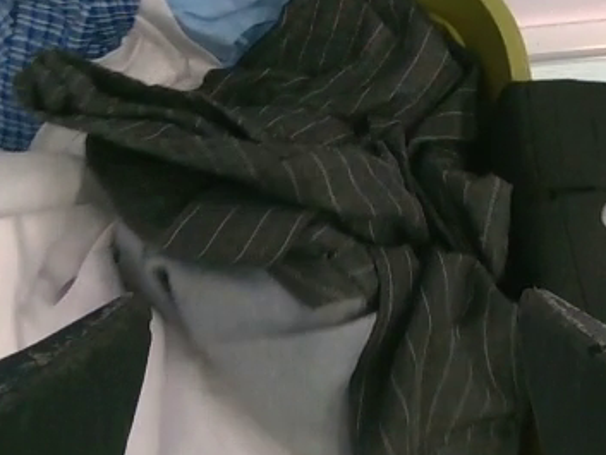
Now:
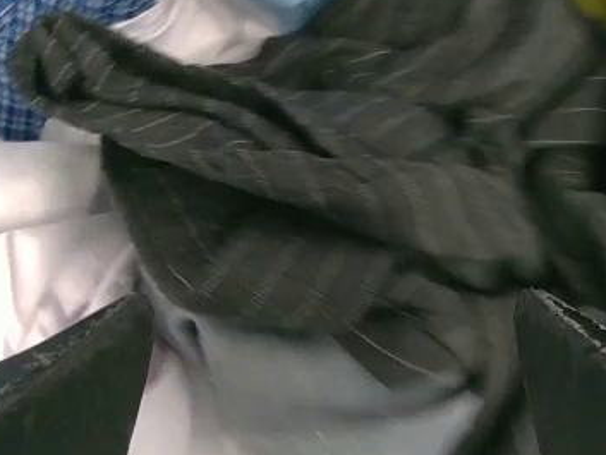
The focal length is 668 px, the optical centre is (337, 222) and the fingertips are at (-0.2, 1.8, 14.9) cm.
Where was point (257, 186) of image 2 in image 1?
[207, 164]
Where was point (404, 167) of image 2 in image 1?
[315, 149]
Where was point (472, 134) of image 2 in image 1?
[371, 135]
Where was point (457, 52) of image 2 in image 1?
[357, 75]
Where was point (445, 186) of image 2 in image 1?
[347, 163]
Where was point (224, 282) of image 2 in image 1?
[185, 236]
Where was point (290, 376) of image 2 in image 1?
[237, 302]
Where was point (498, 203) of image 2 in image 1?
[389, 177]
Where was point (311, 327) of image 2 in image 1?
[251, 266]
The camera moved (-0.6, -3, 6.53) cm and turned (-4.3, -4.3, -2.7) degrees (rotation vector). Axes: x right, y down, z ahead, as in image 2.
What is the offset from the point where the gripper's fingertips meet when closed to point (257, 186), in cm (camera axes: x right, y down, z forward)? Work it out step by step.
Match in image 1: (207, 164)
Lens distortion: small
Without the rotation = (207, 164) rotated by (4.3, 4.3, 2.7) degrees = (261, 109)
Disparity in y = 109 − 186 = -77 px
Pixels from centre = 109 − 222 = -113 px
Depth = (focal length × move down − pixels from centre × move ahead) / disparity = (668 × (-3) − (-113) × 6.53) / (-77) = (-2004 − (-737.89)) / (-77) = -1266.11 / (-77) = 16.4 cm
Right of the camera = (x − centre x) × depth / focal length = (257 − 337) × 16.4 / 668 = -2.0 cm
Down from the camera = (y − centre y) × depth / focal length = (186 − 222) × 16.4 / 668 = -0.9 cm
Offset = (right, down, depth) − fingertips = (-2.0, -0.9, 16.4) − (-0.2, 1.8, 14.9) = (-1.8, -2.7, 1.5) cm
Between the fingers? no
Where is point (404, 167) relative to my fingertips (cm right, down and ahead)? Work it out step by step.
Match in image 1: (315, 149)
Lens distortion: small
Without the rotation = (315, 149) rotated by (4.3, 4.3, 2.7) degrees = (370, 98)
Disparity in y = 98 − 167 = -69 px
Pixels from centre = 98 − 222 = -124 px
Depth = (focal length × move down − pixels from centre × move ahead) / disparity = (668 × (-3) − (-124) × 6.53) / (-69) = (-2004 − (-809.72)) / (-69) = -1194.28 / (-69) = 17.3 cm
Right of the camera = (x − centre x) × depth / focal length = (404 − 337) × 17.3 / 668 = 1.7 cm
Down from the camera = (y − centre y) × depth / focal length = (167 − 222) × 17.3 / 668 = -1.4 cm
Offset = (right, down, depth) − fingertips = (1.7, -1.4, 17.3) − (-0.2, 1.8, 14.9) = (1.9, -3.2, 2.4) cm
Between the fingers? no
